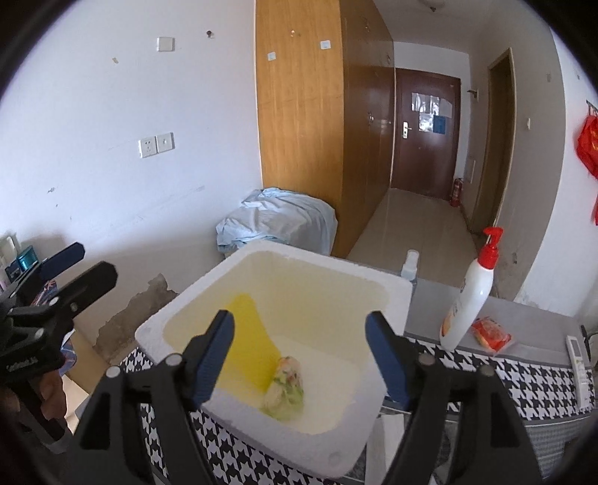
Question: Does point (415, 124) lie farther from the camera than the yellow cloth at pixel (249, 347)? Answer yes or no.
Answer: yes

Question: Point (314, 223) further away than point (255, 191)? Answer yes or no.
Answer: no

Question: Camera-to-point (178, 329) range?
Answer: 6.4 inches

Question: Okay, how far behind point (274, 315) does point (375, 94) sit?
Answer: 53.7 inches

